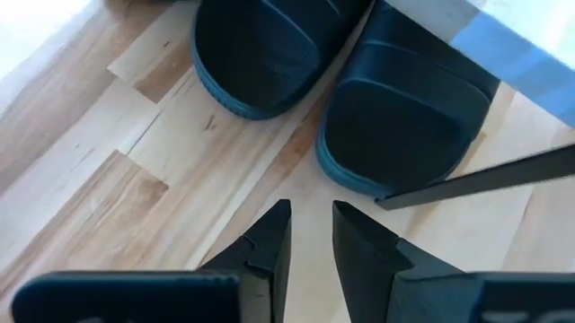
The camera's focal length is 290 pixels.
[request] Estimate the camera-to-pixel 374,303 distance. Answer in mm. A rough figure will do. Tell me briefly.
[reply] I'd estimate 66 millimetres.
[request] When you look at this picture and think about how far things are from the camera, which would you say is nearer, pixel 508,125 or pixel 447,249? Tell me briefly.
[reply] Pixel 447,249.
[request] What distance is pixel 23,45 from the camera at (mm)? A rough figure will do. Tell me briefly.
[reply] That's 199 millimetres.
